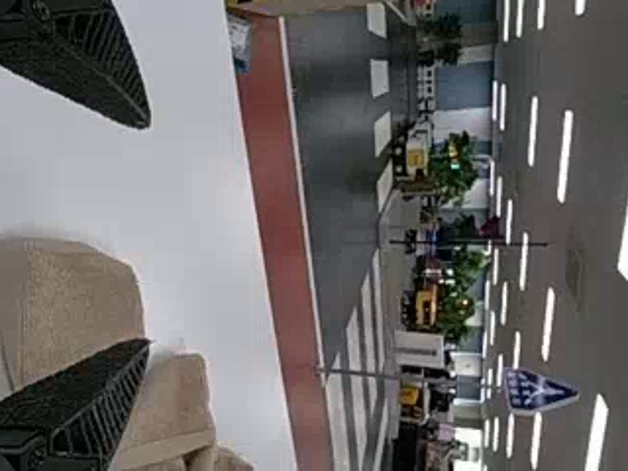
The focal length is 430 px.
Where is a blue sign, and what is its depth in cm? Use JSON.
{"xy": [538, 395], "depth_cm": 312.2}
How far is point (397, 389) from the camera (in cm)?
903.1
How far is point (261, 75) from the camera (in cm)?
261.6
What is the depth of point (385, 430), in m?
7.930
